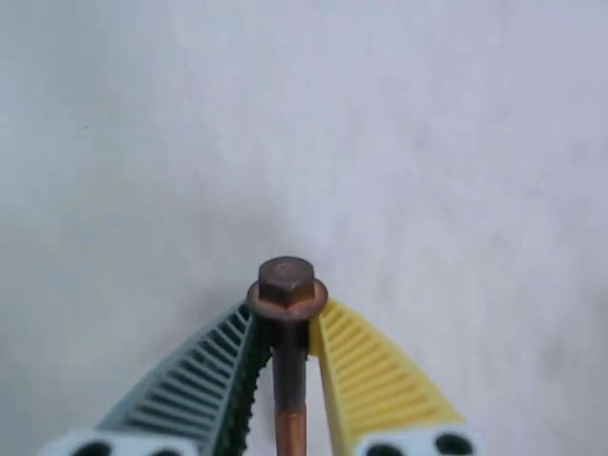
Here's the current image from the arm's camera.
(1) Find the distance between the bolt located at 286,282 and the camera. Round it. Tell me briefly.
Solution: The depth of the bolt located at 286,282 is 4 in.
(2) For this image, determine the depth of the spot at 483,386. Round it. Answer in a sentence.
Solution: The photo places the spot at 483,386 at a depth of 6 in.
(3) What distance separates the spot at 241,85 from the camera? Round it. Answer in a sentence.
Solution: The z-distance from the camera to the spot at 241,85 is 6 in.
(4) What is the depth value of the spot at 604,36? Round it. Answer in a sentence.
Solution: The spot at 604,36 appears at a camera distance of 6 in.
(5) What's the z-distance of the spot at 64,111 from the camera? Round it. Tell me briefly.
Solution: The depth at the spot at 64,111 is 7 in.
(6) What's the 3D distance the bolt located at 286,282 to the spot at 246,34? Round it. Reply in plain English.
Solution: Straight-line distance, the bolt located at 286,282 to the spot at 246,34: 4 in.
